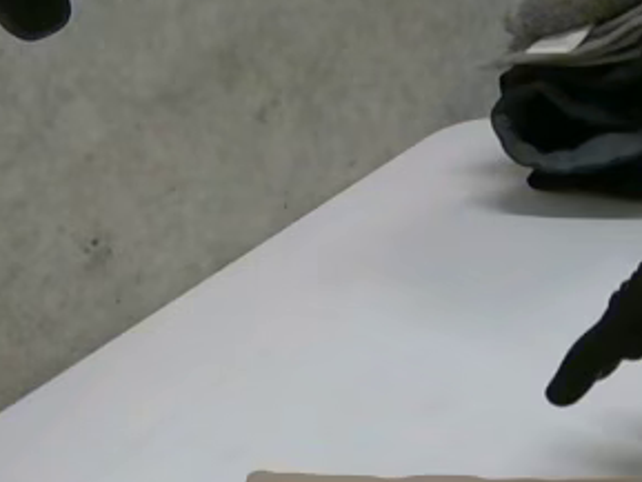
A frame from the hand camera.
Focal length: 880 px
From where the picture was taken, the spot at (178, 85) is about 0.747 metres away.
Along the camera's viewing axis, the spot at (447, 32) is 0.958 metres out.
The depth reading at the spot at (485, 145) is 0.844 metres.
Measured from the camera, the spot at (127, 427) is 0.553 metres away.
